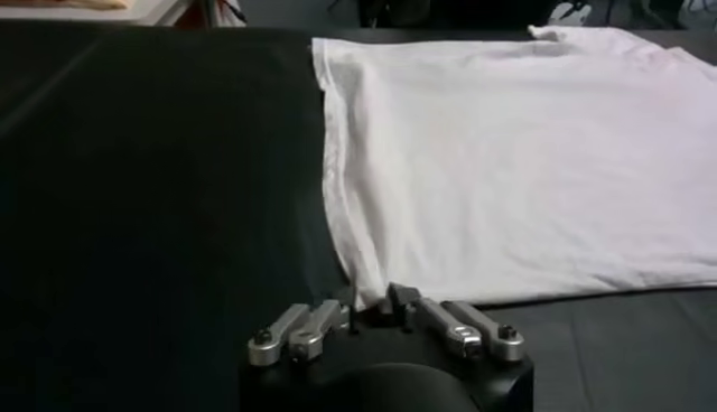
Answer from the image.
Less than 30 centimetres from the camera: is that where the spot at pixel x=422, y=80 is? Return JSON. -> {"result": false}
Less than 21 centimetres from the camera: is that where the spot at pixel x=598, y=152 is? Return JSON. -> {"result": false}
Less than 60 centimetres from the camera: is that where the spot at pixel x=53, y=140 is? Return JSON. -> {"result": true}
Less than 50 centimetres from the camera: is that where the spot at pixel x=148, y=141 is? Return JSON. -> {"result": true}
